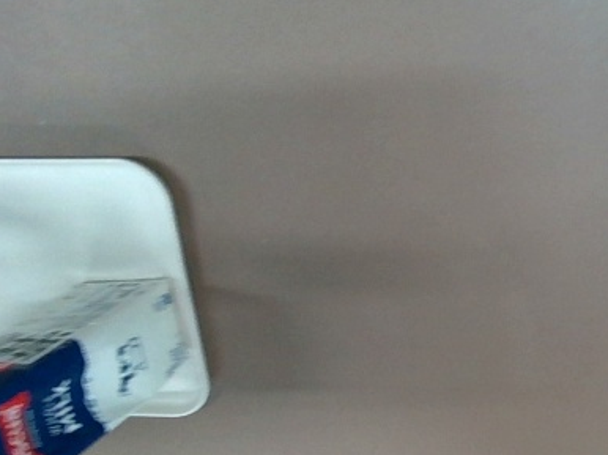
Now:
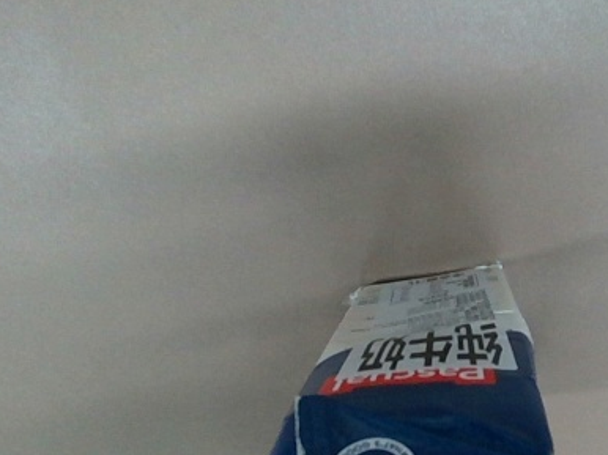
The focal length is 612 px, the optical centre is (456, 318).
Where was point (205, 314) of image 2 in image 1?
[602, 217]
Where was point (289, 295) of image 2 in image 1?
out of view
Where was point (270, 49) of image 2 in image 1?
out of view
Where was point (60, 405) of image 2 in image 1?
[461, 266]
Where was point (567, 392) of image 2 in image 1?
out of view
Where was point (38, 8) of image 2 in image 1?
out of view
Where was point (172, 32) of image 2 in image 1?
out of view
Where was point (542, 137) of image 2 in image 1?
out of view
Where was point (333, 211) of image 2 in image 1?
out of view
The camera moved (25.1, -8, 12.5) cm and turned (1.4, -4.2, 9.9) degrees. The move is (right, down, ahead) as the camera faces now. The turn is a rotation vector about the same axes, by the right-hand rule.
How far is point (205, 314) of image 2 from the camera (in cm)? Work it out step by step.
In image 1: (602, 217)
Lens distortion: small
With the camera's turn undone = (602, 217) rotated by (-1.4, 4.2, -9.9) degrees = (631, 203)
Parallax in x = 631 - 205 = 426 px
Pixels from centre = 631 - 456 = 175 px
Depth = (focal length * move right - pixels from centre * move ahead) / parallax = (612 * 25.1 - 175 * 12.5) / 426 = (15361.2 - 2187.5) / 426 = 13173.7 / 426 = 30.9 cm
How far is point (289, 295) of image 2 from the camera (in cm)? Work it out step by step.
In image 1: out of view, so can't triangulate
Depth ≈ 30.2 cm
